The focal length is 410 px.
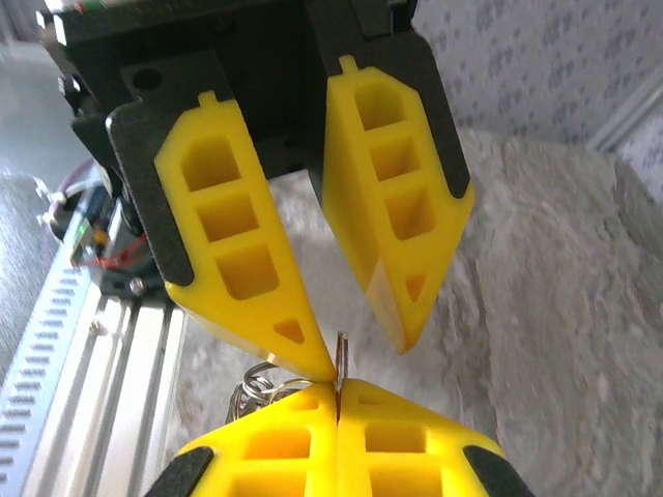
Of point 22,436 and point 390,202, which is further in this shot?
point 22,436

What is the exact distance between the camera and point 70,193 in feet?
1.44

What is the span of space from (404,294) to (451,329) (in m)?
0.38

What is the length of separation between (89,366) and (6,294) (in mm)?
108

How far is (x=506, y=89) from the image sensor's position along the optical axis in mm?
695

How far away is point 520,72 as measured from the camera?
0.67m

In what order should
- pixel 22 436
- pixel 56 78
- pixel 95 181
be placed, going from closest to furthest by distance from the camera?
pixel 22 436 < pixel 95 181 < pixel 56 78

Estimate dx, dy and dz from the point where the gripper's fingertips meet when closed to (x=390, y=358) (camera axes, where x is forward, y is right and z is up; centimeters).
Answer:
(31.4, 5.7, -7.5)

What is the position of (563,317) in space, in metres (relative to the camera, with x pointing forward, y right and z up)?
(0.489, 0.280, -0.083)

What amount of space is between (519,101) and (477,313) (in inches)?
17.82

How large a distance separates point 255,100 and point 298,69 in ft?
0.05

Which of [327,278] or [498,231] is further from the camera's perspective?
[498,231]

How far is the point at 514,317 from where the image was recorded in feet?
1.55

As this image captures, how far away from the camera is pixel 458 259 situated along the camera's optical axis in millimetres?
506

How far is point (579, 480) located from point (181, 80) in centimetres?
46.8

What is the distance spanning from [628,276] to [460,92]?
38.8 centimetres

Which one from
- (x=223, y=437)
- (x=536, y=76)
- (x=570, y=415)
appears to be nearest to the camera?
(x=223, y=437)

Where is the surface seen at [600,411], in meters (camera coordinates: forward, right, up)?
(0.424, 0.284, -0.173)

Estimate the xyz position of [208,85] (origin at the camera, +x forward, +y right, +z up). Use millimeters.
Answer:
(87, -27, 36)

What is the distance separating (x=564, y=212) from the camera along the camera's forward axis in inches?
24.01

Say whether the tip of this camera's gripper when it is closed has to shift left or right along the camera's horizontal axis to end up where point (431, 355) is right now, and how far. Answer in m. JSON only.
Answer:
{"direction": "right", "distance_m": 0.101}

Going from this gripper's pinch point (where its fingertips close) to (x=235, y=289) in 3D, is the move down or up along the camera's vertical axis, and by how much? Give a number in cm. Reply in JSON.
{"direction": "up", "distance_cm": 2.6}

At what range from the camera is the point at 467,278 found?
49.2 centimetres

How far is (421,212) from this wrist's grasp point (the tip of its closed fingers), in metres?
0.05

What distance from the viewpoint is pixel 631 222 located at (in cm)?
63.4

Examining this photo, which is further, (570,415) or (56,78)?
(56,78)

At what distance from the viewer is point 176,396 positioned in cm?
34.5
